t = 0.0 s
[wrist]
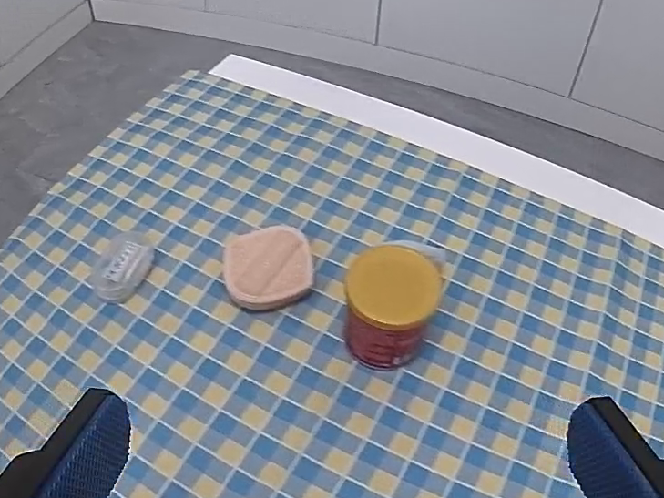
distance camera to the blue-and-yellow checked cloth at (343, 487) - 31 cm
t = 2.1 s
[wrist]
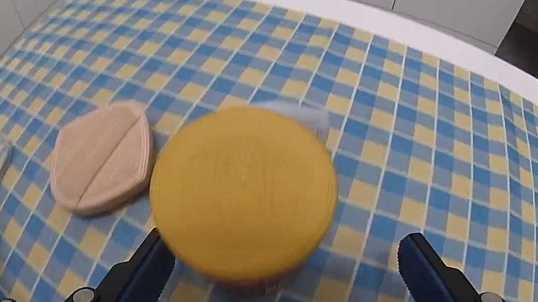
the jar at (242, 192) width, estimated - 6 cm
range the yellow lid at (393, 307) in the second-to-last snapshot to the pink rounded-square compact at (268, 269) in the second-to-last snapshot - 11 cm
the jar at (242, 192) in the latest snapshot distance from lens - 9 cm
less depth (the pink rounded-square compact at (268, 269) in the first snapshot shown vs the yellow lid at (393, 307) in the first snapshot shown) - The yellow lid
